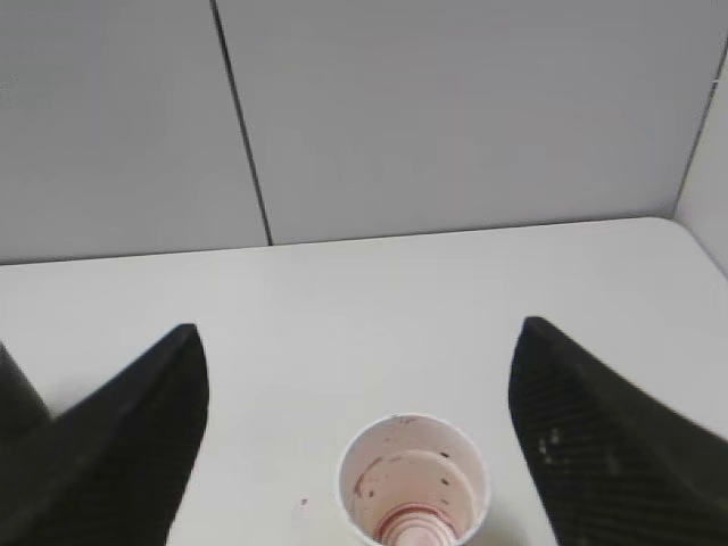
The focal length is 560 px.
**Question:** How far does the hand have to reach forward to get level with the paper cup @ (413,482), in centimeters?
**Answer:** 12.7

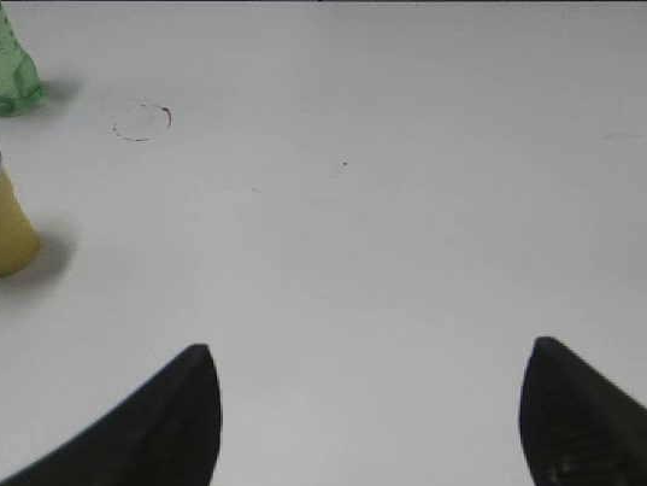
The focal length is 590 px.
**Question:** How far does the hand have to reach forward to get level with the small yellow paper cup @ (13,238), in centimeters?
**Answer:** 29.1

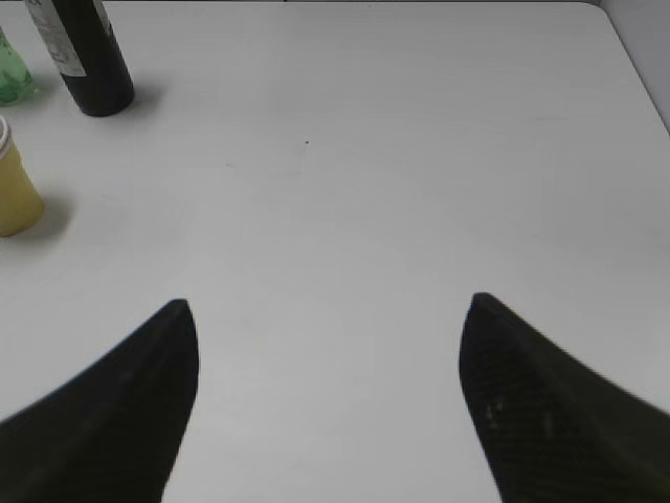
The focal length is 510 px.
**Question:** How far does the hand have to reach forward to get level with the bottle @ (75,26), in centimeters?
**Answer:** 38.4

